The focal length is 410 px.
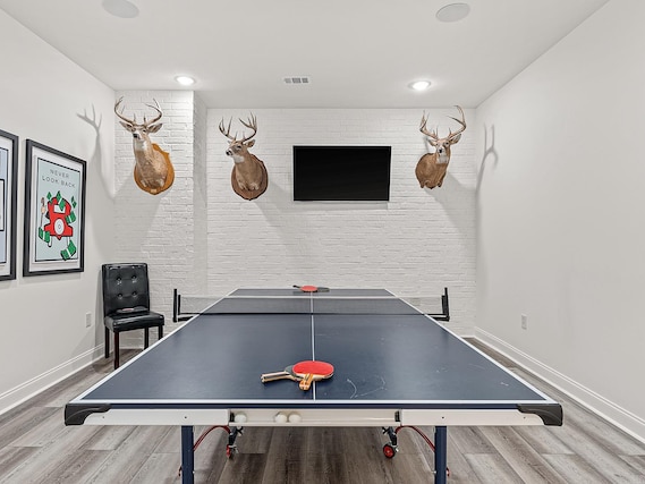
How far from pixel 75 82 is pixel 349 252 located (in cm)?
334

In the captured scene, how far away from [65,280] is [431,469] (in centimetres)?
327

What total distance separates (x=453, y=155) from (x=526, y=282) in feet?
6.32

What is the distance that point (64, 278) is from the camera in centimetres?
350

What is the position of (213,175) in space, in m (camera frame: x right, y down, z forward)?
(-1.34, -0.82, 4.95)

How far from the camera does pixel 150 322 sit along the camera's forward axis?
148 inches

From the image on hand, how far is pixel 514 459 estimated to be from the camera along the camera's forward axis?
7.39ft

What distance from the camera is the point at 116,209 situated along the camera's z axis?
439cm

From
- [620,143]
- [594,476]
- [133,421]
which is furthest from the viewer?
[620,143]

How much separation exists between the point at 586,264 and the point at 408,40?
2.22 metres

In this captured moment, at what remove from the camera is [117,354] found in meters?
3.59

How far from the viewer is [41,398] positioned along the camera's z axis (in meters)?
3.01

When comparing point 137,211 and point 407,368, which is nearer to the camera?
point 407,368

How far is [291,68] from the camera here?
3873 mm

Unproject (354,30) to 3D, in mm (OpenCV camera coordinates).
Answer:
(245, -1651, 3165)

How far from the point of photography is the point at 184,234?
4410mm

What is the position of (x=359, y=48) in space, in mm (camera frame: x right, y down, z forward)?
(317, -1654, 3469)

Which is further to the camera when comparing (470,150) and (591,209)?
(470,150)

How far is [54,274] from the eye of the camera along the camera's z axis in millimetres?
3358

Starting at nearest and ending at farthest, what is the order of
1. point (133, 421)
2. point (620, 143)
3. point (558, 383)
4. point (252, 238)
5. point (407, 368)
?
point (133, 421)
point (407, 368)
point (620, 143)
point (558, 383)
point (252, 238)

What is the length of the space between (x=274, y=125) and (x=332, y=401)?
14.1 ft

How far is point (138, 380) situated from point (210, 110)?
14.0 feet

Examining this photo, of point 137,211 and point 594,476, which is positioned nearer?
point 594,476
